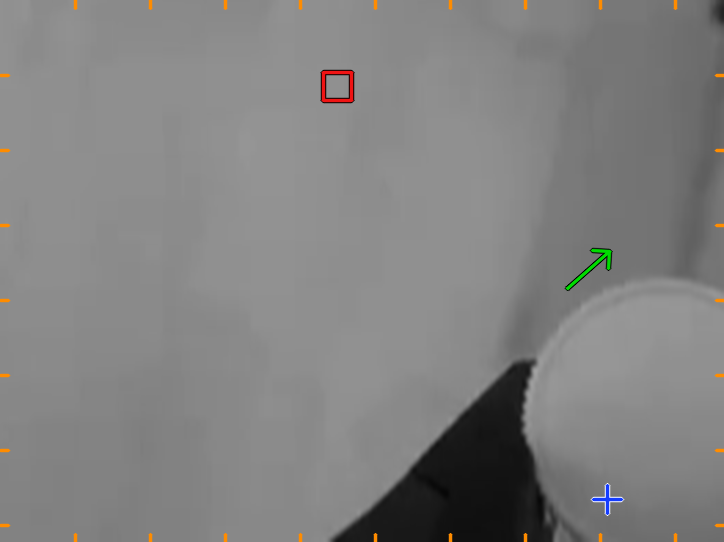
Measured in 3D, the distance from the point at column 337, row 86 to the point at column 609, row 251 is 10 centimeters.
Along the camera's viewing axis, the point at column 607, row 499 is 8 centimeters out.
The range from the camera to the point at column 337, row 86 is 28 centimeters.
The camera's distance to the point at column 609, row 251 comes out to 26 centimeters.
